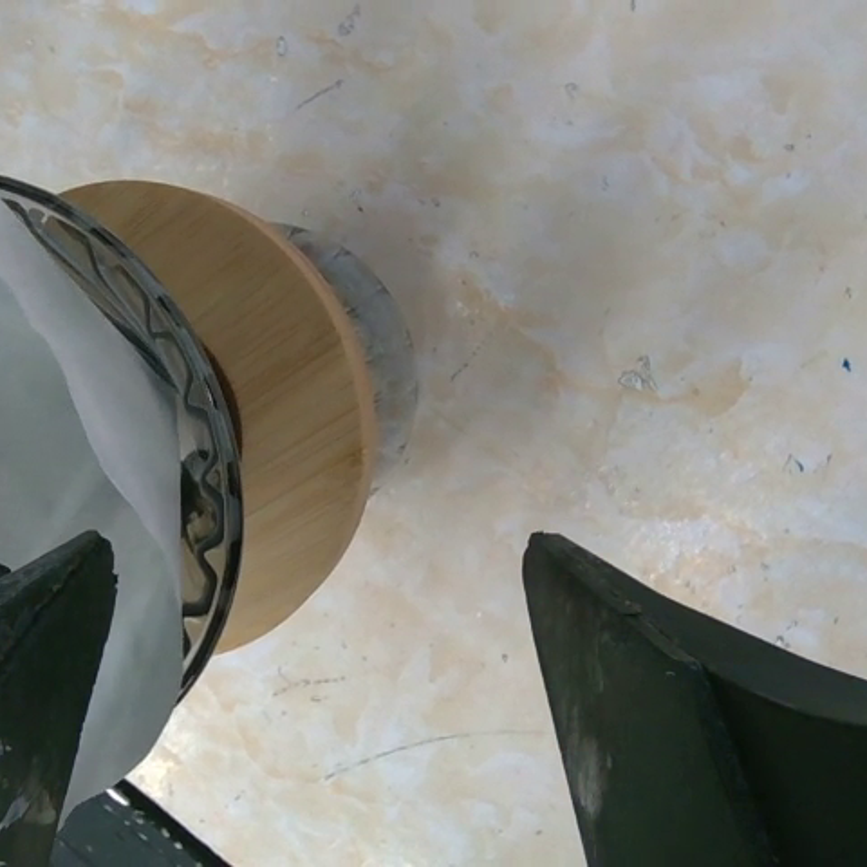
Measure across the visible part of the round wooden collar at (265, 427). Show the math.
True size ≈ 9.6 cm
Opposite edges: (183, 188), (319, 582)
Size in pixels = √((319 - 183)² + (582 - 188)²) = 417 px
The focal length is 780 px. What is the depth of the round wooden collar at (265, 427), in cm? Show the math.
Depth = focal length · true size / size in pixels = 780 · 9.6 / 417 = 18.0 cm
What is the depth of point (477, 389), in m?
0.275
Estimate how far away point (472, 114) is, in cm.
26.0
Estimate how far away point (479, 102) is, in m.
0.259
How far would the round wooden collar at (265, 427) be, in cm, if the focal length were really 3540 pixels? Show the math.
Depth = focal length · true size / size in pixels = 3540 · 9.6 / 417 = 81.5 cm
